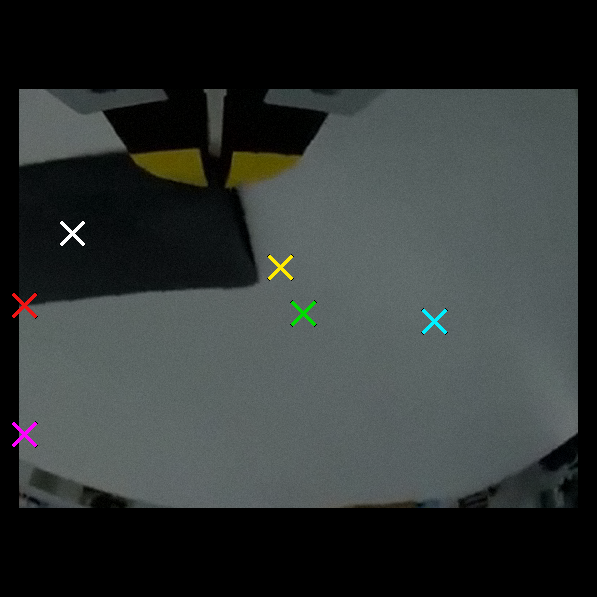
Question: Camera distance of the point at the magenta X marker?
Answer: 391 mm

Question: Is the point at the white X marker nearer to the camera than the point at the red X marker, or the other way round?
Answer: the point at the white X marker

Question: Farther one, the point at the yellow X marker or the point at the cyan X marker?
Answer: the point at the cyan X marker

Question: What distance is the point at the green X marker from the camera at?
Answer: 215 mm

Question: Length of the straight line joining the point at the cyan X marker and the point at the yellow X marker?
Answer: 135 mm

